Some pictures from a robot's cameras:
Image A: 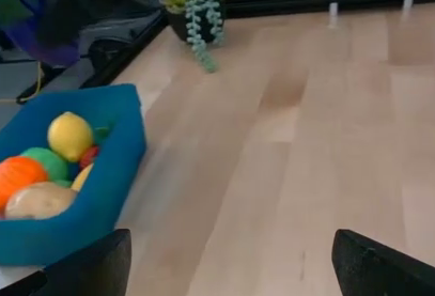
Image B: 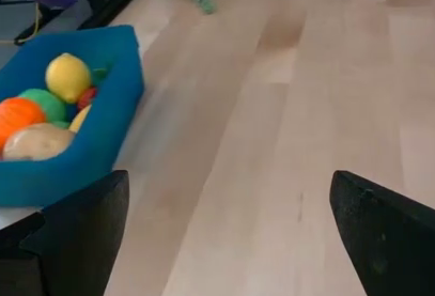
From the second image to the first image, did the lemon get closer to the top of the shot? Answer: No
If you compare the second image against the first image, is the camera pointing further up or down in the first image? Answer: Up
